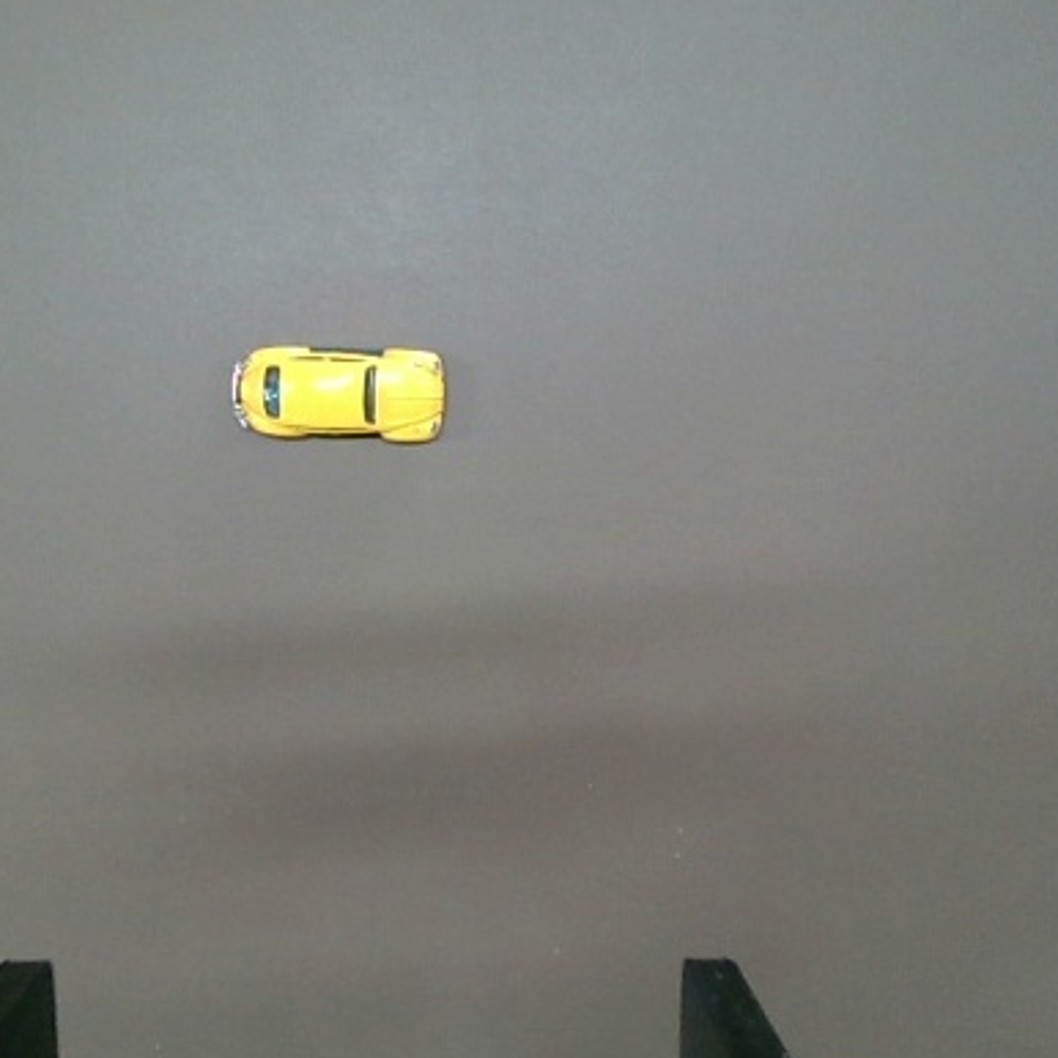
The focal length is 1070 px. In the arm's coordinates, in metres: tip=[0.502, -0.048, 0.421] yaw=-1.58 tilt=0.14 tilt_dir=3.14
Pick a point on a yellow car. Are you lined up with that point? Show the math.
Yellow car: pixel (294, 387)
Going straight down, the gripper lands at: (418, 514)
Offset right in the image ≈ -0.061 m
Offset up in the image ≈ 0.070 m
Image right, in the arm's axes = (cos(yaw), sin(yaw)) = (cos(-1.58), sin(-1.58)) = (-0.009, -1.000)
Image up, in the arm's axes = (-sin(yaw), cos(yaw)) = (1.000, -0.009)
Move = offset right · image right + offset up · image up = -0.061 · (-0.009, -1.000) + 0.070 · (1.000, -0.009) = (0.071, 0.060) m
Target = tip + move = (0.502, -0.048) + (0.071, 0.060) = (0.573, 0.012) m
Distance to move = √(0.071² + 0.060²) = 0.093 m
Lined up (within 0.02 m)? 0.093 ≥ 0.02, so no
